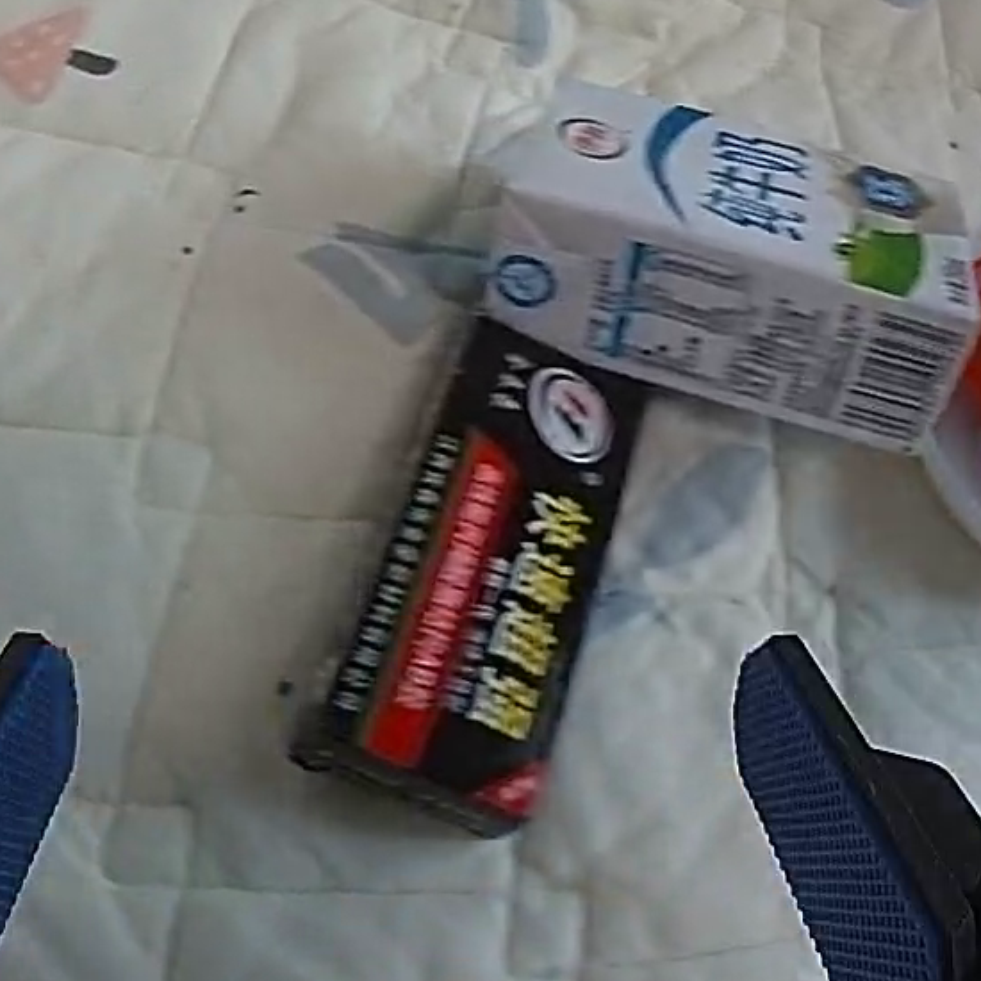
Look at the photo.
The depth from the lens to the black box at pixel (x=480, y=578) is eight inches.
